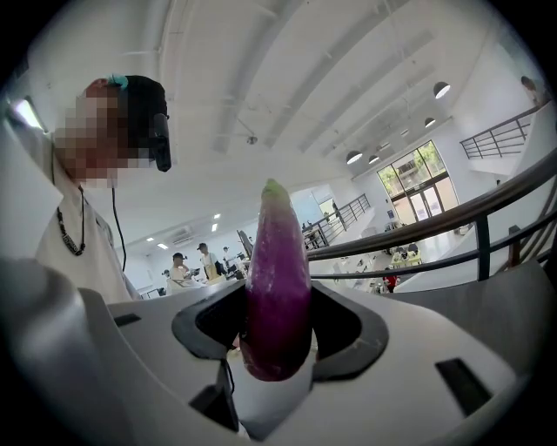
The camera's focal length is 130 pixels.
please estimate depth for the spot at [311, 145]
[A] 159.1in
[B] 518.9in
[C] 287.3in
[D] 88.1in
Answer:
A
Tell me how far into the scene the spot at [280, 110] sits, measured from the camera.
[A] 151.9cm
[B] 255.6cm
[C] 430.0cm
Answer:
B
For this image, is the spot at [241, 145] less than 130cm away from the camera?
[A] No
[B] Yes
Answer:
A
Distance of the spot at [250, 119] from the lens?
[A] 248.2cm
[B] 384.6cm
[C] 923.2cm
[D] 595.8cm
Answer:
A
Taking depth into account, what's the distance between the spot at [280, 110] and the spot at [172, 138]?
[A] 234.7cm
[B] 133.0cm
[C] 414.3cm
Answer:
A
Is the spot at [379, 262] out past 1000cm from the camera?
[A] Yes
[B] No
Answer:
B
